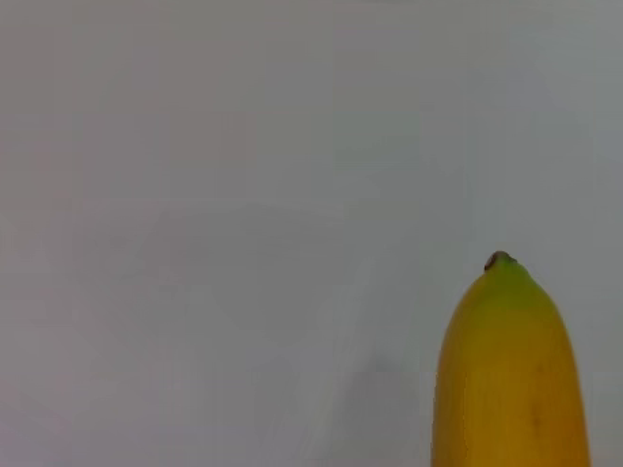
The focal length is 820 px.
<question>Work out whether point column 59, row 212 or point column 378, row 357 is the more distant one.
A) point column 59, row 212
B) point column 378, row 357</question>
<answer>A</answer>
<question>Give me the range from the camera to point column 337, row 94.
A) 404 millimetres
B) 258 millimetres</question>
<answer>A</answer>
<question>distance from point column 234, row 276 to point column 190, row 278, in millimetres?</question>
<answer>17 millimetres.</answer>
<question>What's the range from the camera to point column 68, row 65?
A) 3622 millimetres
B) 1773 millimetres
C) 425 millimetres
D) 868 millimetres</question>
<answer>C</answer>
